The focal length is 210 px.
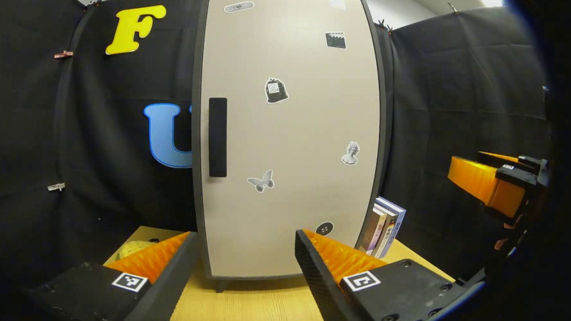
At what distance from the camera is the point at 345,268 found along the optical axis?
0.320 feet

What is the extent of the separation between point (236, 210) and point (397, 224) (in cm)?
58.9

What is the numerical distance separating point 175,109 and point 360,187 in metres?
0.76

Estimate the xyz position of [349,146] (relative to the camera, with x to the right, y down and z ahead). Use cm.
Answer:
(13.9, -3.2, 42.3)

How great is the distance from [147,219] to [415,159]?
5.182ft

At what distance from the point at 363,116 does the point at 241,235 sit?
15.69 inches

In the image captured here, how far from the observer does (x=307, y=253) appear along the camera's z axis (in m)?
0.12

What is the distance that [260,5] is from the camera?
31.0 centimetres

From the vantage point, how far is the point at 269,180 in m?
0.41

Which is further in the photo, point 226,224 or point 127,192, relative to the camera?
point 127,192

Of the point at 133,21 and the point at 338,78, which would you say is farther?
the point at 133,21

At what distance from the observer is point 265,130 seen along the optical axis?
14.93 inches

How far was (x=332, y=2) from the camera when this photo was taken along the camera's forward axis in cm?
33.4

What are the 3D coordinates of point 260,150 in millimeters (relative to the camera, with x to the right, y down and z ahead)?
(-47, -21, 388)

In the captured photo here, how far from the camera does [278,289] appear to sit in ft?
1.84

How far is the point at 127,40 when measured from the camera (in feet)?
1.87

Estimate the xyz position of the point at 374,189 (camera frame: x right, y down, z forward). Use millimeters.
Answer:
(222, 85, 469)

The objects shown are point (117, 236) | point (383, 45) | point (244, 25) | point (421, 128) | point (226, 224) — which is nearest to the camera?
point (244, 25)

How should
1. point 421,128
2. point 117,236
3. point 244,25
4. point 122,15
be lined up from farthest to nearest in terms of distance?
1. point 421,128
2. point 117,236
3. point 122,15
4. point 244,25

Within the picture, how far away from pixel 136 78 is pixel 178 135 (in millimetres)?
364

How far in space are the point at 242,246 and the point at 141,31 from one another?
1073mm

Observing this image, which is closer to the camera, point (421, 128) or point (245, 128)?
point (245, 128)

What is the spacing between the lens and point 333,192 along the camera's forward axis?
1.465 feet
